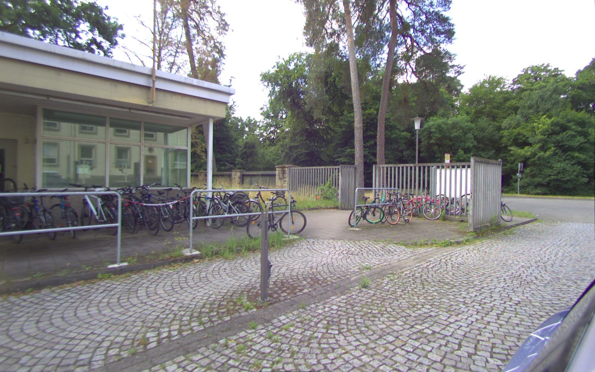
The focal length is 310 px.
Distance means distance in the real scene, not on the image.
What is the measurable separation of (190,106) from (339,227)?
17.1 feet

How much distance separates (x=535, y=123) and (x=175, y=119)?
4996 centimetres

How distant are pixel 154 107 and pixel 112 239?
3.16 metres

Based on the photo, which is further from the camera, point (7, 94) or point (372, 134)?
point (372, 134)

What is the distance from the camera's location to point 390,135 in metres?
42.6

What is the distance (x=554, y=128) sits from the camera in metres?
40.4

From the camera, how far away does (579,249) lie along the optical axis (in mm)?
7154

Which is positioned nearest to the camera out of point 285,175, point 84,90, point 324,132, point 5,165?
point 84,90

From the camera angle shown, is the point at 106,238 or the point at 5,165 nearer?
the point at 106,238

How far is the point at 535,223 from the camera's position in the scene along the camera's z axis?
40.5ft

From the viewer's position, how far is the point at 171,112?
8.22 m

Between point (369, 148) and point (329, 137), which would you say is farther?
point (329, 137)

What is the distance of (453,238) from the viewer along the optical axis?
7811 millimetres

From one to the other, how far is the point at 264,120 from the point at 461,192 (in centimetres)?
6513

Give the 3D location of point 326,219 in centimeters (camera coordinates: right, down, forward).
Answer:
(113, 122, 1050)

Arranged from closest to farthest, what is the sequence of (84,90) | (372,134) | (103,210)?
(84,90) < (103,210) < (372,134)

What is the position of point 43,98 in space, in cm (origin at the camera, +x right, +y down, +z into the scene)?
(-568, -184, 700)

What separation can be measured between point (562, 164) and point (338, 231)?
44.4 metres

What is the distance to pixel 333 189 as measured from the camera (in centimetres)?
1637

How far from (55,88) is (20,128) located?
4034 millimetres

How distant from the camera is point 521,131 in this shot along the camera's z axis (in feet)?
140

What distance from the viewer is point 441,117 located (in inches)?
1794

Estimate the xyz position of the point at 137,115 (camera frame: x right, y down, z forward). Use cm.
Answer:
(-451, -186, 890)
